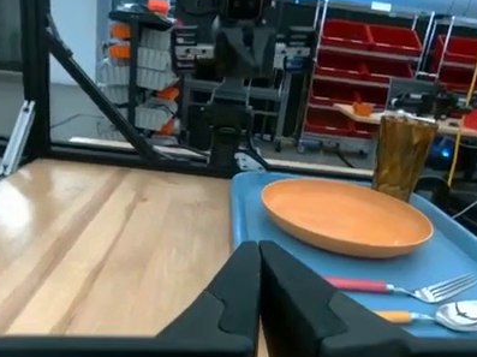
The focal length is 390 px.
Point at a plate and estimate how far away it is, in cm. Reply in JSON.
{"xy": [346, 215], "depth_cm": 61.8}
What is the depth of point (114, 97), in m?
2.711
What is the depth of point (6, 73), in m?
4.617
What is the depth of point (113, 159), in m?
0.742
